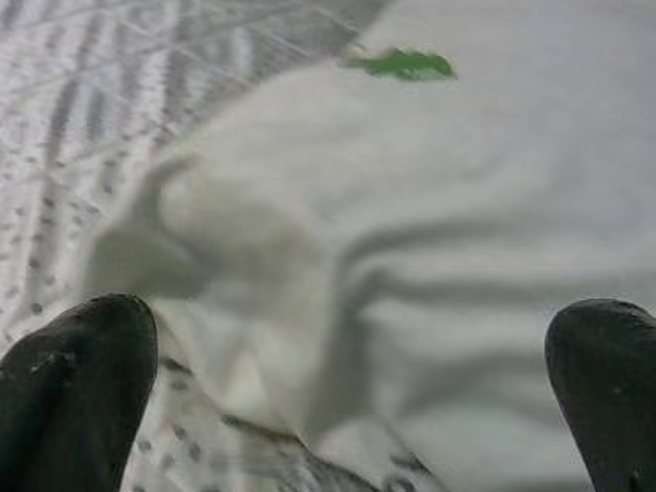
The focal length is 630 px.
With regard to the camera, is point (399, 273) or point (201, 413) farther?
point (201, 413)

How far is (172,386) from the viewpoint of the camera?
29.9 cm

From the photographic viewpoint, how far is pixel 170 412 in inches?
11.35

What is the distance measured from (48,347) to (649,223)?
0.703 ft

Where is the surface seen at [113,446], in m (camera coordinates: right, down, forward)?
(-0.029, 0.027, 0.082)

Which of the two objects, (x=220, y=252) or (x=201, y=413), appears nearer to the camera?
(x=220, y=252)

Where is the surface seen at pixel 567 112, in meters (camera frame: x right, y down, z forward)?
(0.096, -0.053, 0.258)

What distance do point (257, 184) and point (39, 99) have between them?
1.006 feet

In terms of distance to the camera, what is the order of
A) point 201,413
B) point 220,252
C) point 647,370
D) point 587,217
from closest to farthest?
point 647,370 → point 587,217 → point 220,252 → point 201,413

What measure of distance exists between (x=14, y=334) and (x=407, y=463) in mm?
202

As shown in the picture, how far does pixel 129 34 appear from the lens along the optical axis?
577 millimetres

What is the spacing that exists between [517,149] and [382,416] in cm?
11.8

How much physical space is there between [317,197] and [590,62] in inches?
5.42

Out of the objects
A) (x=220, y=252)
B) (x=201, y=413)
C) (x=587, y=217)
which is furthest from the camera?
(x=201, y=413)

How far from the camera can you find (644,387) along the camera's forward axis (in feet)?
0.24

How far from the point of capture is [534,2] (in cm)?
32.7

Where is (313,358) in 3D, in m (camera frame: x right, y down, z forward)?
(-0.006, 0.044, 0.245)

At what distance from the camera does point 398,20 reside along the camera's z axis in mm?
342

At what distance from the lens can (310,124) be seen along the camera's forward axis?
0.26 m

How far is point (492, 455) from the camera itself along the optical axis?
0.759ft

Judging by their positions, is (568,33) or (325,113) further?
(568,33)

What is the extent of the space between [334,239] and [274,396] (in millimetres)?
80

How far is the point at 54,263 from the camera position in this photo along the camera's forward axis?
348 mm
